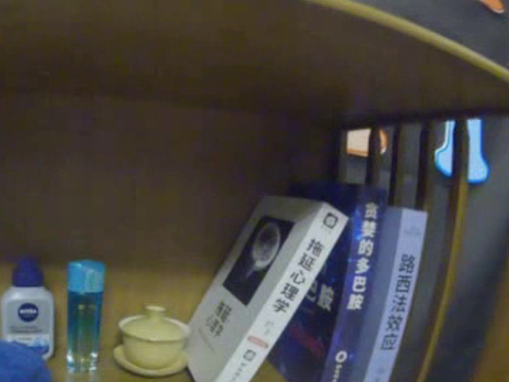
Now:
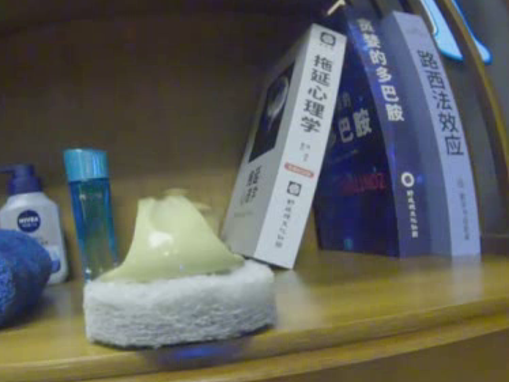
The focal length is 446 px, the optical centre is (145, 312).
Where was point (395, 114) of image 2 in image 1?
[355, 304]
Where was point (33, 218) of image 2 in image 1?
[32, 310]
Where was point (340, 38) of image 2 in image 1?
[342, 221]
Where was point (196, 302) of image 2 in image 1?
out of view
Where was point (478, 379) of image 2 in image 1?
out of view
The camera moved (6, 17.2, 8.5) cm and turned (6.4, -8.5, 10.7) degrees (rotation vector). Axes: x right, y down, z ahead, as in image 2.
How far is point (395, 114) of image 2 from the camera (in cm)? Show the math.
Match in image 1: (355, 304)
Lens distortion: too large to triangulate
Depth ≈ 28.6 cm
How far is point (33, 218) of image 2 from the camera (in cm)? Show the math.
Match in image 1: (32, 310)
Lens distortion: too large to triangulate
Depth ≈ 41.3 cm
